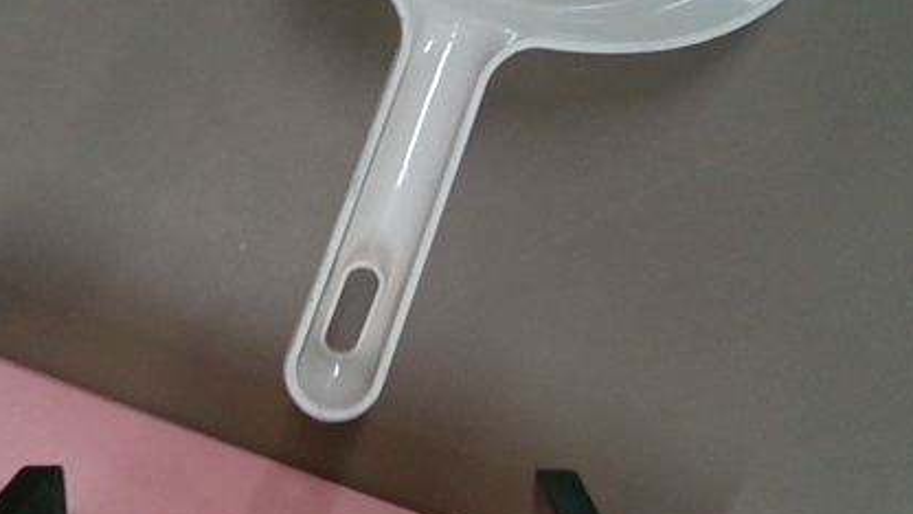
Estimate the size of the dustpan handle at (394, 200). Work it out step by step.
Actual size ≈ 13.0 cm
Edge pixels: (312, 416), (463, 20)
Size in the image = √((463 - 312)² + (416 - 20)²) = 424 px
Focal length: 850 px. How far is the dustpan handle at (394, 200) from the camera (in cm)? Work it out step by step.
Depth = focal length × actual size / size in the image = 850 × 13.0 / 424 = 26.1 cm
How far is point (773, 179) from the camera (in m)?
0.33
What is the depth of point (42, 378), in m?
0.35
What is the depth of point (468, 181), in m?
0.34
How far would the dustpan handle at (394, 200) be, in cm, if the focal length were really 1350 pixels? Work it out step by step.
Depth = focal length × actual size / size in the image = 1350 × 13.0 / 424 = 41.4 cm
